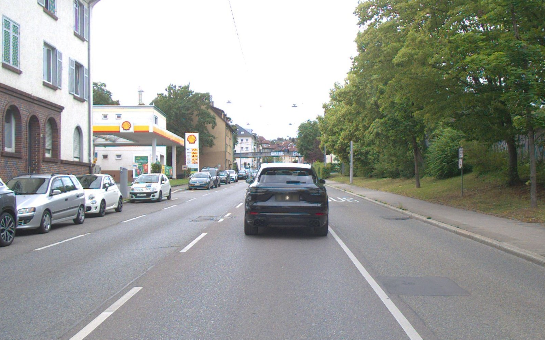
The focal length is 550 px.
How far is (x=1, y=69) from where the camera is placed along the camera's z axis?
2092 cm

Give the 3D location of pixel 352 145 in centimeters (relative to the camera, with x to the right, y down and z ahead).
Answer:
(752, -219, 5183)

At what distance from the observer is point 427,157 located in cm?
3682

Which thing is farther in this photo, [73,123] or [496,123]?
[73,123]

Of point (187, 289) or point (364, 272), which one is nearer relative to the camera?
point (187, 289)

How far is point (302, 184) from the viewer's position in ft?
39.1

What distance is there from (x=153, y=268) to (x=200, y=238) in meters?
3.69

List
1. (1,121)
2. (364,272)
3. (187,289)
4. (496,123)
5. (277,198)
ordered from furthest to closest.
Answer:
1. (496,123)
2. (1,121)
3. (277,198)
4. (364,272)
5. (187,289)

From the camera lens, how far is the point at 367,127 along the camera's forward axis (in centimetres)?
4446

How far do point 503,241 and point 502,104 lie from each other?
898cm

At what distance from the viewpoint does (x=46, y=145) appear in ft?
80.9

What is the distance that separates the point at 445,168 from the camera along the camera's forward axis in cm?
3289

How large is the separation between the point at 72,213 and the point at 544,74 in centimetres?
1544

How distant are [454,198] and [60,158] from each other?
1770 centimetres

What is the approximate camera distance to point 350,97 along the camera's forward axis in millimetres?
42575

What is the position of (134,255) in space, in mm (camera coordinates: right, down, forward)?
(-2477, 1478, 10066)

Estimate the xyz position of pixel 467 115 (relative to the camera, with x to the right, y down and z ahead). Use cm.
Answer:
(891, -240, 2483)

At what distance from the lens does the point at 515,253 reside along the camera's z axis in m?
10.1

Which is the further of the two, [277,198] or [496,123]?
[496,123]

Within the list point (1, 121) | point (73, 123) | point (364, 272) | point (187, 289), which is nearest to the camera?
point (187, 289)

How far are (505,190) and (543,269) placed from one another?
14.1 metres

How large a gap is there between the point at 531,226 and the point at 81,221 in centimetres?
1284

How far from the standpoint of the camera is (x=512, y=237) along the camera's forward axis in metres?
11.5
